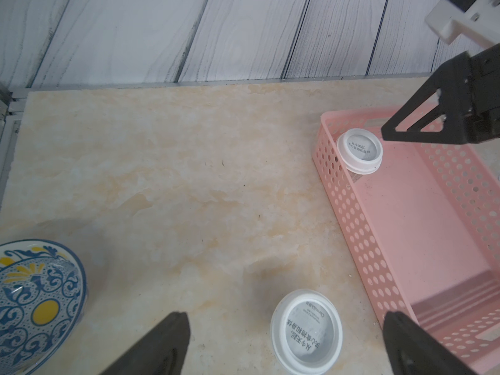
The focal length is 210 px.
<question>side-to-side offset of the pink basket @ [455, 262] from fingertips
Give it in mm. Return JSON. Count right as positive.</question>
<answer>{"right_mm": 284}</answer>
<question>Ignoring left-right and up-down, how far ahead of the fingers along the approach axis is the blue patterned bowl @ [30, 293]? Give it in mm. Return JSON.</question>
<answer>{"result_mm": 94}</answer>
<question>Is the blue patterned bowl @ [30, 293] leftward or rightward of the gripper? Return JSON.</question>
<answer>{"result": "left"}</answer>
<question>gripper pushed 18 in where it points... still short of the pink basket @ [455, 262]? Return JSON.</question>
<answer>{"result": false}</answer>
